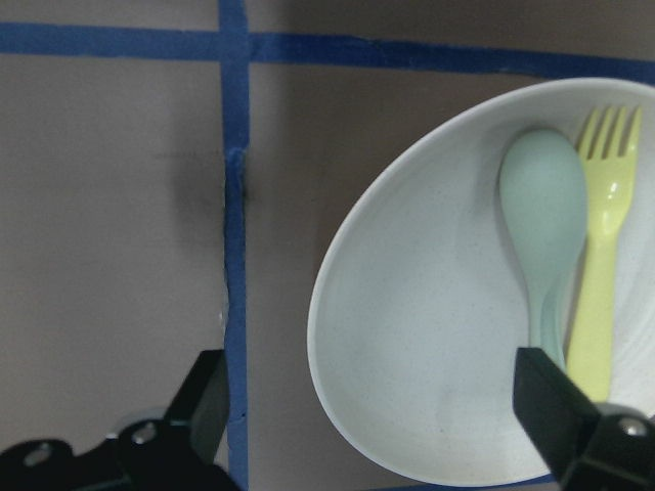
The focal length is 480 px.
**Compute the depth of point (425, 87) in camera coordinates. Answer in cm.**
18.6 centimetres

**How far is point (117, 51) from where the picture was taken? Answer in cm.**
16.5 centimetres

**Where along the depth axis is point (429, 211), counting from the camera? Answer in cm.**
20.8 centimetres

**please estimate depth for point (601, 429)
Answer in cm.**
10.1 centimetres

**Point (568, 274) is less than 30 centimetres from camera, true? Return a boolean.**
true

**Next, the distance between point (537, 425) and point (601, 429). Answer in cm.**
2.7 centimetres

